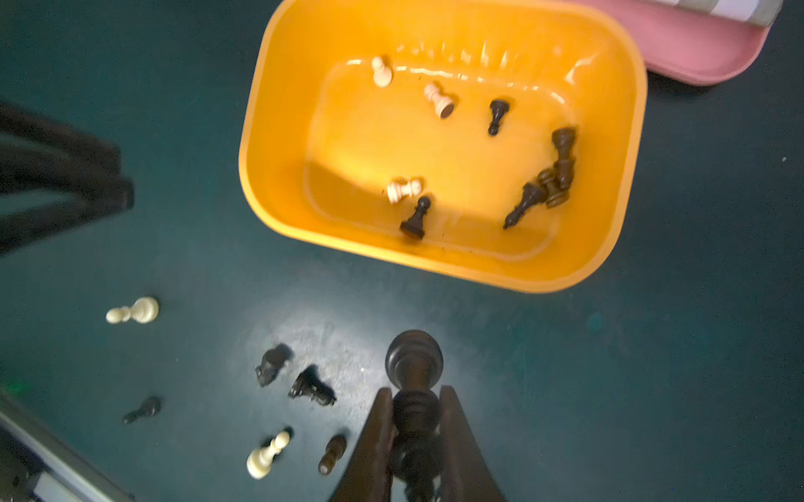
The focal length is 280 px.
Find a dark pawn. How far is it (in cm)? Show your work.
Position in the image: (411, 227)
Edges: (408, 235), (430, 205)
Apparent span = √((430 - 408)² + (235 - 205)²) = 37 px
True span ≈ 3.1 cm
Depth = focal length · true span / apparent span = 280 · 3.1 / 37 = 23.5 cm
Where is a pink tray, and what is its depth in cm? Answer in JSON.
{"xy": [699, 49], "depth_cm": 21.6}
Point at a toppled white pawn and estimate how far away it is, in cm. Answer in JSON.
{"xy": [143, 311], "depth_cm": 26.3}
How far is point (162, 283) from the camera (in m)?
0.272
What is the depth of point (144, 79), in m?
0.284
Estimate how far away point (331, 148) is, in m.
0.251
